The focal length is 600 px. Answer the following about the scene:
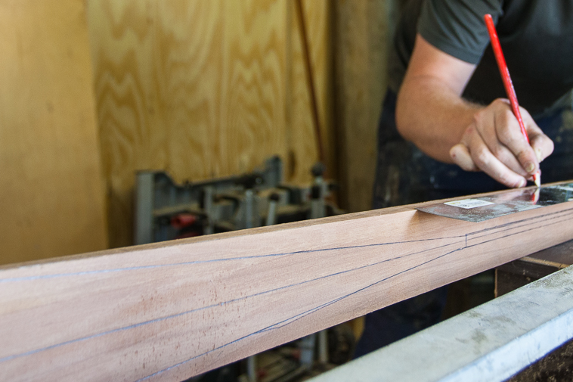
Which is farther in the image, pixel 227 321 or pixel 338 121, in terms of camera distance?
pixel 338 121

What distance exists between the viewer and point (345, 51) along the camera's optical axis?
137 inches

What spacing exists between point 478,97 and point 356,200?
80.6 inches

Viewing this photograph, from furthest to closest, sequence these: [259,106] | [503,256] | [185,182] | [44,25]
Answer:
[259,106], [185,182], [44,25], [503,256]

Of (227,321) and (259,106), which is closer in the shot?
(227,321)

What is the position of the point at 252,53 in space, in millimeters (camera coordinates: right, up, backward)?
(-167, 708, -3087)

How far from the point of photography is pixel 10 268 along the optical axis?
0.45 meters

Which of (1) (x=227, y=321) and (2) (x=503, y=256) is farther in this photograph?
(2) (x=503, y=256)

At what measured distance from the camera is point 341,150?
3557 mm

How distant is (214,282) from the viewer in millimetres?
561

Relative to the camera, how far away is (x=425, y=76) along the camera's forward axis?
4.32ft

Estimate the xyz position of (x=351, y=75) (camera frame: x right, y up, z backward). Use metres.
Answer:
(0.39, 0.69, -3.53)

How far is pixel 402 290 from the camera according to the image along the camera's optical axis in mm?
723

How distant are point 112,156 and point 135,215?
0.26m

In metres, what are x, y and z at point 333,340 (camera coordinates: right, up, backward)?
(0.22, -0.67, -2.79)

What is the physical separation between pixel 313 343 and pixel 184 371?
78.6 inches

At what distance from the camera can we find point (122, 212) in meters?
2.64

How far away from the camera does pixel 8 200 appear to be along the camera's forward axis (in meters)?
1.88

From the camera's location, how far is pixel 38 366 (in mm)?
474

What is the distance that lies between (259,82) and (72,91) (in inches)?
50.3

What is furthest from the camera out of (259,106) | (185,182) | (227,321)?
(259,106)

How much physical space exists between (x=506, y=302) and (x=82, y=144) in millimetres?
1715

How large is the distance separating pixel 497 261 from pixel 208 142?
7.38 ft
